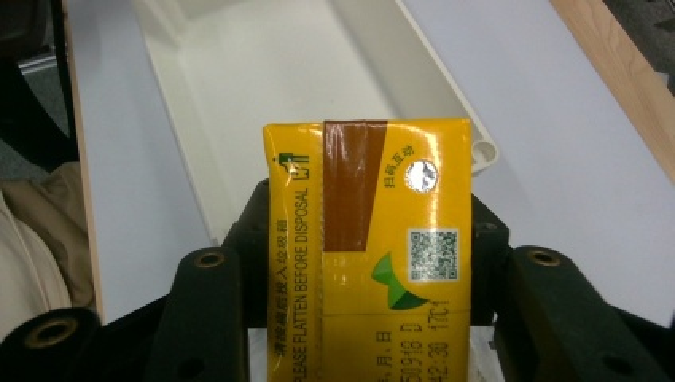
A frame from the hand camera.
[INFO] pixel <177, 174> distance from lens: 0.312 meters.
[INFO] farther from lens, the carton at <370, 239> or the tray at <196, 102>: The tray.
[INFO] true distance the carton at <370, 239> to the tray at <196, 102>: 0.309 meters.
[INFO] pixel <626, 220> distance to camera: 0.294 meters.
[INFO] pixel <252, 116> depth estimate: 0.328 meters.
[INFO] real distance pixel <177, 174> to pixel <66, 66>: 0.236 meters.
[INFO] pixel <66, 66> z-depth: 0.403 meters.
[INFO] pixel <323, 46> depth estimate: 0.352 meters.
